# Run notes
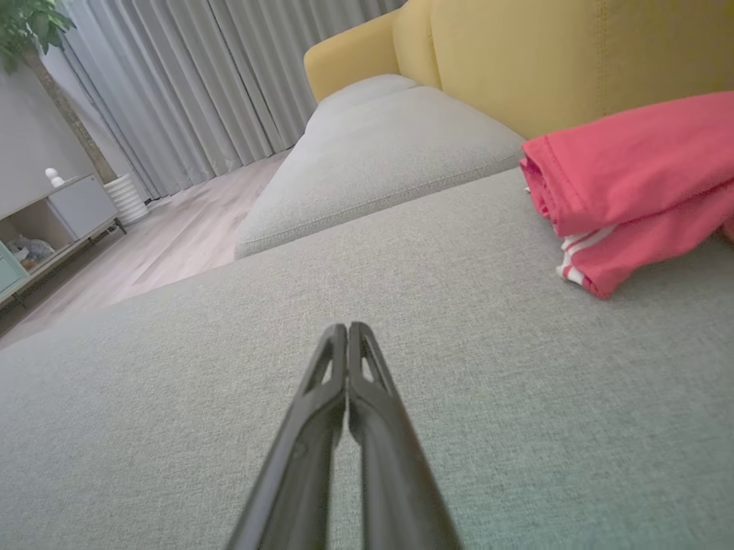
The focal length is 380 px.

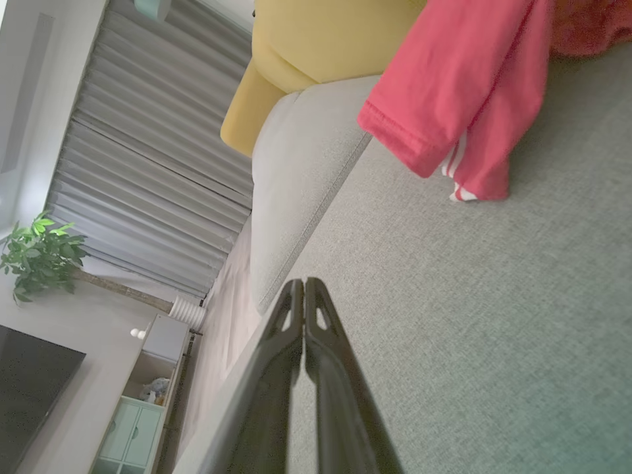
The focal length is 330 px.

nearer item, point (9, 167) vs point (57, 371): point (57, 371)
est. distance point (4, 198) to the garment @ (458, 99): 4.4 metres
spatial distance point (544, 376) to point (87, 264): 4.4 metres
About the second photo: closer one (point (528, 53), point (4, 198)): point (528, 53)
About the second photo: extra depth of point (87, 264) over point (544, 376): 3.4 metres
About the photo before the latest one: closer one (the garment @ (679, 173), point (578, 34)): the garment @ (679, 173)
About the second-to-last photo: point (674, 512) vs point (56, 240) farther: point (56, 240)
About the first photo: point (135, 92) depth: 3.3 metres
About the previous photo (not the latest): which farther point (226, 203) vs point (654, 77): point (226, 203)
